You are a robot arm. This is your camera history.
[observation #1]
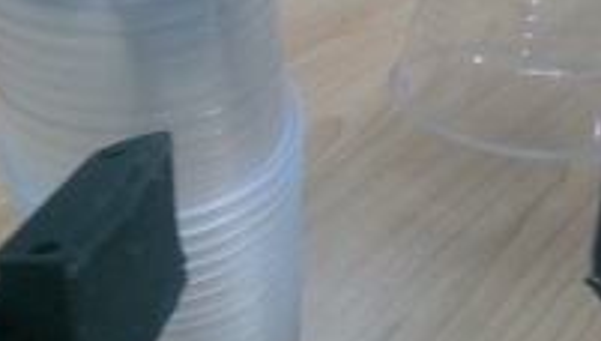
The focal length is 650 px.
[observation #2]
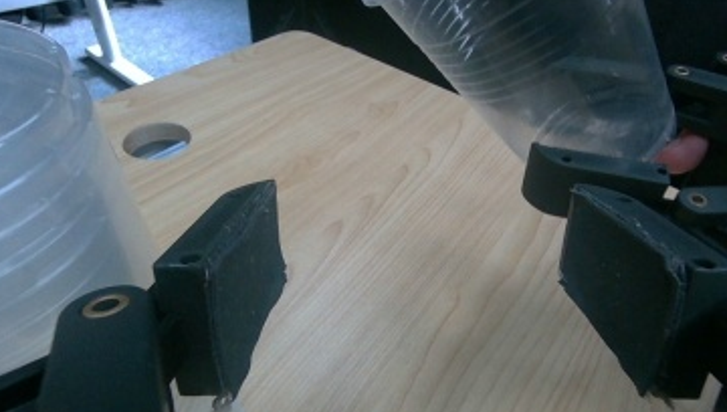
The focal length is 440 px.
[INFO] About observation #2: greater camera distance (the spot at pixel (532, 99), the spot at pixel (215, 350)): the spot at pixel (532, 99)
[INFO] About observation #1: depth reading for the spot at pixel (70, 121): 12 centimetres
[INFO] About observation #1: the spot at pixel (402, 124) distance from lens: 30 centimetres
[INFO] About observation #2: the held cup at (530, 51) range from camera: 11 centimetres
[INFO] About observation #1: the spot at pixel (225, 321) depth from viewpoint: 16 centimetres
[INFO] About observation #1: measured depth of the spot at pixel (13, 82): 13 centimetres
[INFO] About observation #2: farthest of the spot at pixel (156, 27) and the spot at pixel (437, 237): the spot at pixel (156, 27)
